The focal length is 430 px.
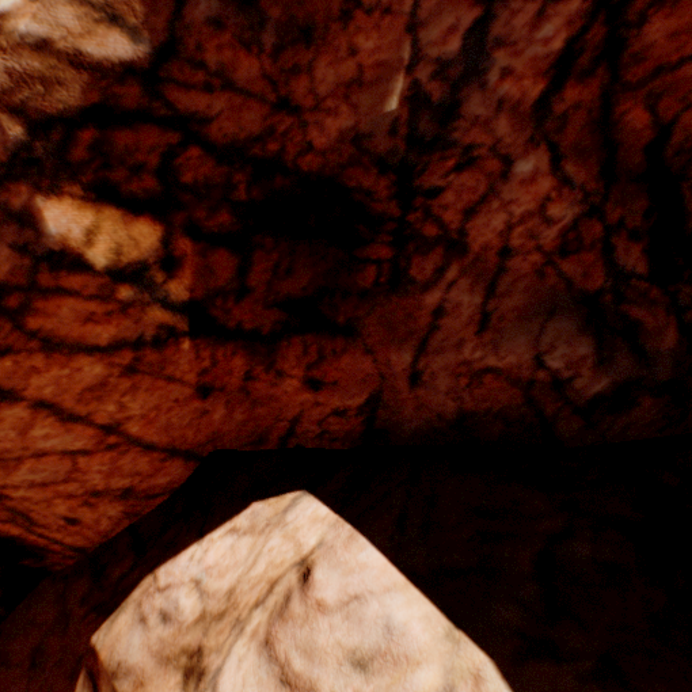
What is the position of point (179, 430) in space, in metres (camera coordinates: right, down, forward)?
(-1.80, 0.94, 4.71)

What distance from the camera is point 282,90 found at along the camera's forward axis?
4.23m

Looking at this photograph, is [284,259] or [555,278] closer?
[555,278]

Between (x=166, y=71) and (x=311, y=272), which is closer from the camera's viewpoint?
(x=166, y=71)

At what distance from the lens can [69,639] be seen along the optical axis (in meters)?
4.75

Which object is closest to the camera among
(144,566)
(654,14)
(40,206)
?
(40,206)

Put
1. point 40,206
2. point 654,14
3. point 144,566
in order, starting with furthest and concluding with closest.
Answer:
point 144,566 > point 654,14 > point 40,206

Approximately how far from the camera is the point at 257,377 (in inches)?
190

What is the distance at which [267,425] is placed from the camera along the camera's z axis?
16.6 feet

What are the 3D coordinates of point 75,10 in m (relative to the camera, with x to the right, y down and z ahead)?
(-2.14, -2.64, 3.70)

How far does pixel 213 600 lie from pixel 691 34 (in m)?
6.60

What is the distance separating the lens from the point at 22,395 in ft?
13.1

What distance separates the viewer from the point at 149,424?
4505mm

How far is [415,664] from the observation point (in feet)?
9.21

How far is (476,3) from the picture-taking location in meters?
4.08

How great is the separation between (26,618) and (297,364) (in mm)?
4661

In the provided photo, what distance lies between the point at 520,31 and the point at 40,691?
8.21 meters

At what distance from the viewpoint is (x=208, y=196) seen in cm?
427

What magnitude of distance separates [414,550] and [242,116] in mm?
4224

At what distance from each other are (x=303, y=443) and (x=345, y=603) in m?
2.16

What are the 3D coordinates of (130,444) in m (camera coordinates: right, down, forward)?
(-2.26, 1.05, 4.56)

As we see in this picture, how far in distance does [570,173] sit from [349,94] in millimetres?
2239
